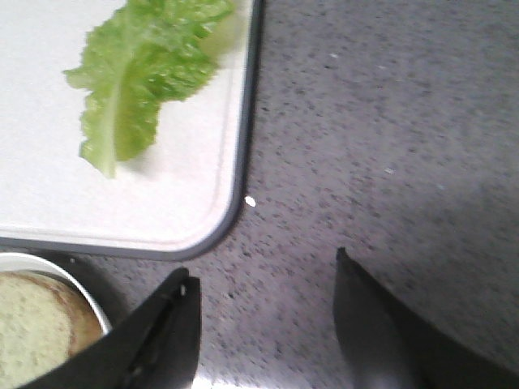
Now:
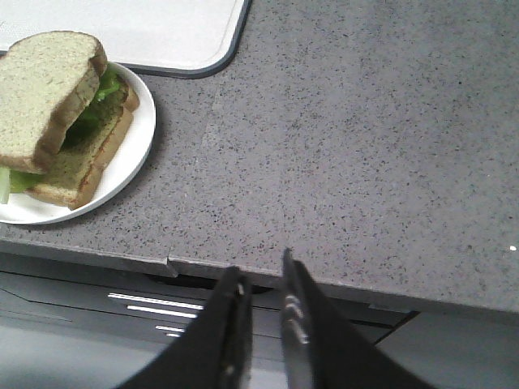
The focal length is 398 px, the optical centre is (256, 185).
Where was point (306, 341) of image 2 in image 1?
on the gripper
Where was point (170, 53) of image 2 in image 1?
[138, 214]
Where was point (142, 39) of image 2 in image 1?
[94, 186]
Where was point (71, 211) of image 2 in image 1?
out of view
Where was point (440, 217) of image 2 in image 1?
out of view
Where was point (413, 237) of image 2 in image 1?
out of view
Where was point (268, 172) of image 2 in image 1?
out of view
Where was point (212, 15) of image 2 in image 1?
[196, 123]
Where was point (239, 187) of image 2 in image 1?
out of view
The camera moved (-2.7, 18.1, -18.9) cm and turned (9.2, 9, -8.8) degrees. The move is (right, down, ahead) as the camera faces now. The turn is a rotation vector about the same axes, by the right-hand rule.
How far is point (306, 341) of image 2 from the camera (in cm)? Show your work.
Same point in image 1: it moves with the camera, so can't triangulate
Depth by eye ≈ 7.5 cm
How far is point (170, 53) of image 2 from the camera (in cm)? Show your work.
Same point in image 1: (138, 214)
Lens distortion: small
With the camera's turn undone = (138, 214) rotated by (-9.2, -9, 8.8) degrees = (54, 258)
Shift in y = 258 - 53 = 205 px
Pixels from centre = 258 - 185 = 73 px
Depth = (focal length · move down - pixels from centre · move ahead) / shift = (398 · 18.1 - 73 · (-18.9)) / 205 = (7203.8 - (-1379.7)) / 205 = 8583.5 / 205 = 41.9 cm
